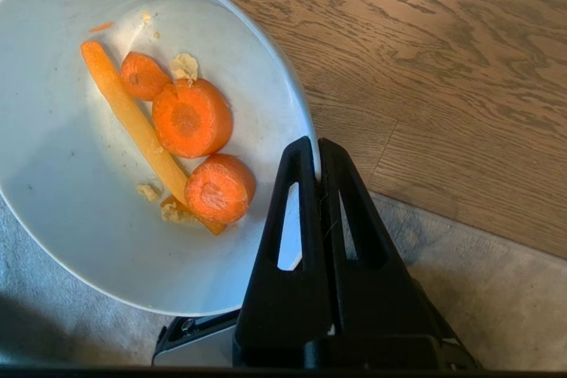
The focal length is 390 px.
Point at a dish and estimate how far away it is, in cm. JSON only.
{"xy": [48, 186], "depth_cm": 14.8}
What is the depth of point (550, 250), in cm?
71.8
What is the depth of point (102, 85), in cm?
14.8
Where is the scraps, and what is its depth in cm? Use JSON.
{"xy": [190, 120], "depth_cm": 14.6}
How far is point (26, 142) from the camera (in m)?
0.14
